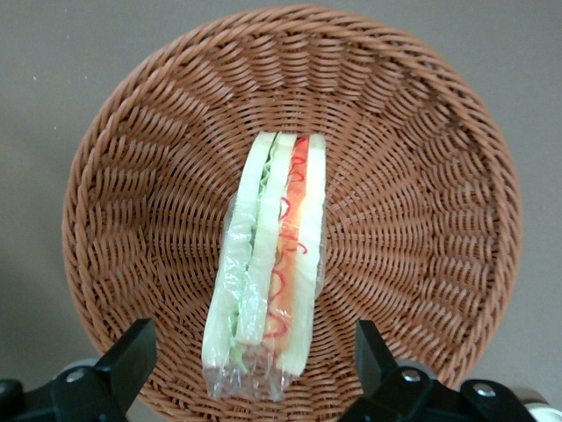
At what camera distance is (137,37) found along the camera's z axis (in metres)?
0.245

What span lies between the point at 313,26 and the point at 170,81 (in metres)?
0.091

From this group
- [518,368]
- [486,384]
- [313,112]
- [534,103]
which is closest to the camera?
[486,384]

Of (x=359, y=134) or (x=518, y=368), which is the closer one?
(x=359, y=134)

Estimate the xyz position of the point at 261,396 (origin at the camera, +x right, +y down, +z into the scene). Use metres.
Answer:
(-0.010, 0.083, 0.156)

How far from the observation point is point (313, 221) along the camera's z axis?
7.46 inches

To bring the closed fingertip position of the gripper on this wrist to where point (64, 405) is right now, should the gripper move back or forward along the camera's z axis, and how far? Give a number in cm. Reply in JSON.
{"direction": "back", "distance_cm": 7.3}

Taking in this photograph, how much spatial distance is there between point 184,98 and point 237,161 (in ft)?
0.181

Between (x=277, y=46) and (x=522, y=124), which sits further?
(x=522, y=124)

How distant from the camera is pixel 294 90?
0.796 feet

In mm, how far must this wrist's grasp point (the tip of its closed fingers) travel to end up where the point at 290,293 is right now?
21

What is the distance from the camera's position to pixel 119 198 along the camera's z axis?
23.0 centimetres

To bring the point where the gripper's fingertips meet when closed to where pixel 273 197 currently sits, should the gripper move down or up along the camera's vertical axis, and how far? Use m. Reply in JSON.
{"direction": "up", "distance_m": 0.063}

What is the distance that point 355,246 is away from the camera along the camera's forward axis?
0.259 metres

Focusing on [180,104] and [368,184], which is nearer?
[180,104]

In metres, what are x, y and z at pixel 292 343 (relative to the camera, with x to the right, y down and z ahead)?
(0.004, 0.059, 0.156)

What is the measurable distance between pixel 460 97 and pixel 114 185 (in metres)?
0.226

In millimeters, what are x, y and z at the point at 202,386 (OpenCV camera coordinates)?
(-60, 127, 253)

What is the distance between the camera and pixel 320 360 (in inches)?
10.85

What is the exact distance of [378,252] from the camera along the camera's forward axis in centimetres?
26.2

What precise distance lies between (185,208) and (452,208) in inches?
7.68

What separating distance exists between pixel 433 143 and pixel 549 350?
0.222m

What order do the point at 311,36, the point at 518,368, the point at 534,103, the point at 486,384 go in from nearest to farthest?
the point at 486,384 → the point at 311,36 → the point at 534,103 → the point at 518,368

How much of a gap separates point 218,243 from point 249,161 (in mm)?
78

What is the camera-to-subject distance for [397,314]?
0.892 feet

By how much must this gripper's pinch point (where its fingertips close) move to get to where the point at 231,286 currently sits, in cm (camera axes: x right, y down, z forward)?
(-1.3, -1.8, 0.2)

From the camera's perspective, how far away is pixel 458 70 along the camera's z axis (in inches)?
10.15
